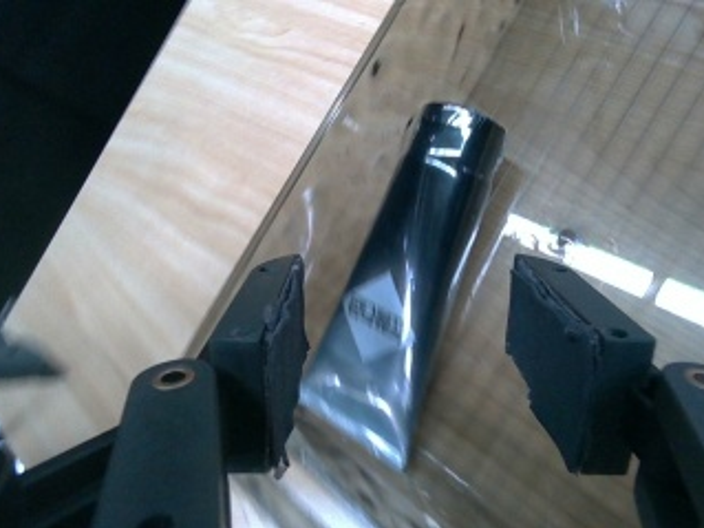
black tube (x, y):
(418,288)
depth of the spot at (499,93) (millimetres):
220
